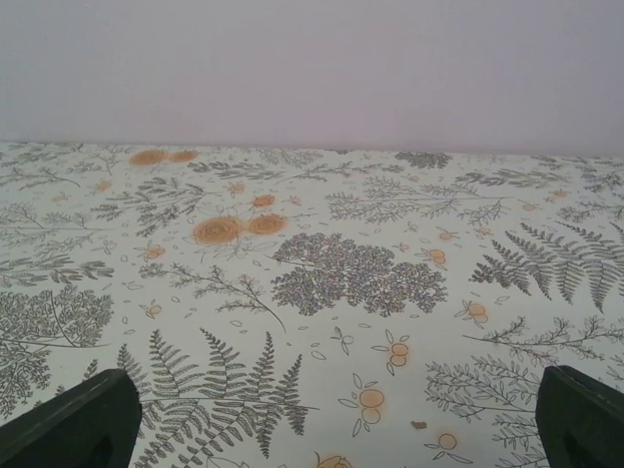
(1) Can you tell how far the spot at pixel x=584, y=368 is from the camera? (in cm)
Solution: It's about 22.9 cm away.
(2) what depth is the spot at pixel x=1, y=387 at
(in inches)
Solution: Roughly 9.8 in from the viewpoint.
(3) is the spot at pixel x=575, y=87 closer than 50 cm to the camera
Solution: Yes.
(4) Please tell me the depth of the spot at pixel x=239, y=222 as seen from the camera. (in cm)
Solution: Estimated at 36.9 cm.
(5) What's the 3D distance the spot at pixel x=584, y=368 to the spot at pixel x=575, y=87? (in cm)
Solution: Close to 29.2 cm.
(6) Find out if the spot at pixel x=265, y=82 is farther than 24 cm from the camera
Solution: Yes.
